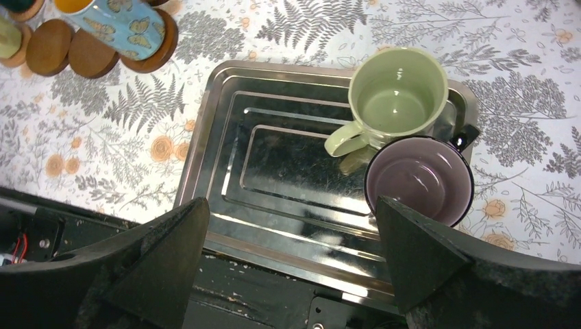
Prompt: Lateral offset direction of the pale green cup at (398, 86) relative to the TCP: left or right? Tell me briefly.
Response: Right, judging by the image.

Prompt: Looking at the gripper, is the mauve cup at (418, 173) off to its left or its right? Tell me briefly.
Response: Right, judging by the image.

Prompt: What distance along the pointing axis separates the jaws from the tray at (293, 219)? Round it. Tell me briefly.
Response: 11 cm forward.

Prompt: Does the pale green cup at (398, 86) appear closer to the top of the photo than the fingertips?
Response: Yes.

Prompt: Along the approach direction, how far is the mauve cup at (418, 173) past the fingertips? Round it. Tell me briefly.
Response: About 12 cm.

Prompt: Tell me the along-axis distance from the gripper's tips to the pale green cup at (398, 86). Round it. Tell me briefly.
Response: Looks like 21 cm.

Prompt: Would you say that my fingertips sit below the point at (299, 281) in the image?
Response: No.

